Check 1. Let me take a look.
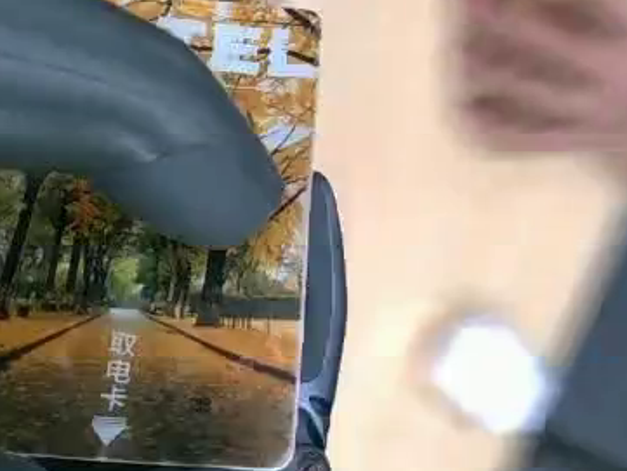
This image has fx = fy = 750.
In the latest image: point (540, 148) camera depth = 19 in
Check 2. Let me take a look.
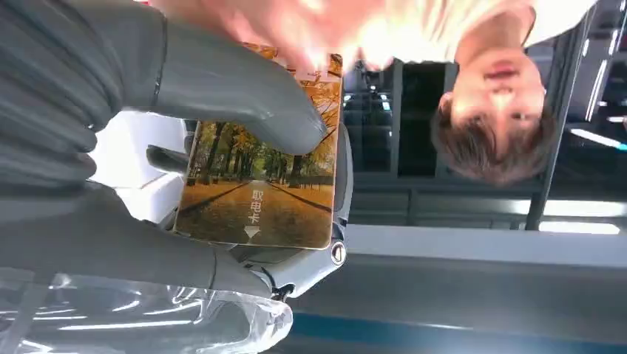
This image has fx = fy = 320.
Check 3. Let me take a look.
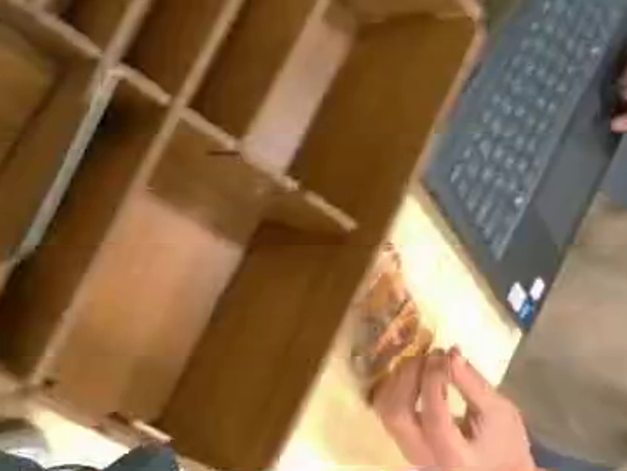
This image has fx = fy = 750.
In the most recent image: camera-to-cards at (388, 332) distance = 21 in
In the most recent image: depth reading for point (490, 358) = 28 in
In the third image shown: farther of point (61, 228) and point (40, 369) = Point (61, 228)
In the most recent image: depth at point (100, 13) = 11 in
